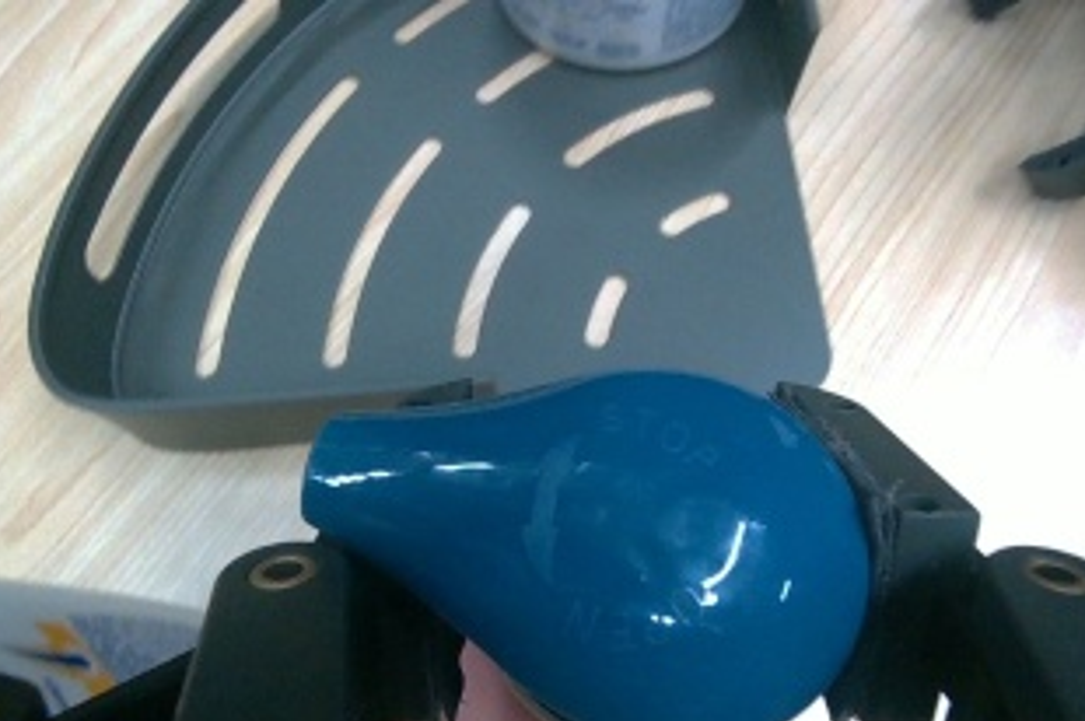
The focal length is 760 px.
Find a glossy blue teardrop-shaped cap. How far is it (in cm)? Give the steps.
Position in the image: (600, 540)
Edges: (472, 408), (829, 685)
Span in pixels = sqrt((829 - 472)^2 + (685 - 408)^2) = 452 px
True span: about 4.7 cm
Depth = focal length * true span / span in pixels = 760 * 4.7 / 452 = 7.9 cm
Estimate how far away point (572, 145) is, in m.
0.256
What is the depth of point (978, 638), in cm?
7.1
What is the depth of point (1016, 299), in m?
0.237
